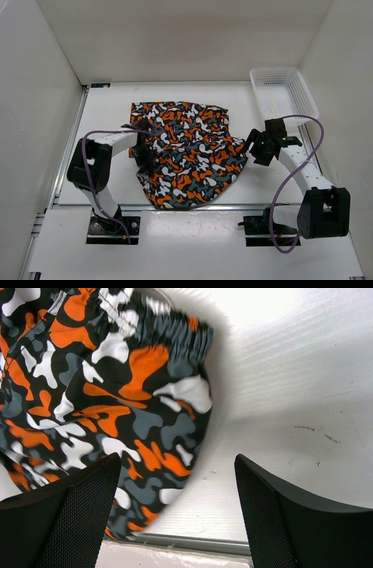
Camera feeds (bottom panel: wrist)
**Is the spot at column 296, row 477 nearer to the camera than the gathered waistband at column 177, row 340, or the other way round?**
gathered waistband at column 177, row 340

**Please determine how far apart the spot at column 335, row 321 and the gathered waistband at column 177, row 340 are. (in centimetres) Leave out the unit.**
10.1

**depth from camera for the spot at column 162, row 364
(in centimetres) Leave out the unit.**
15.8

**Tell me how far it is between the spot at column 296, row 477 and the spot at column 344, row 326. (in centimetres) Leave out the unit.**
12.7

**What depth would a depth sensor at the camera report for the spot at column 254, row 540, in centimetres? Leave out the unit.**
10.4

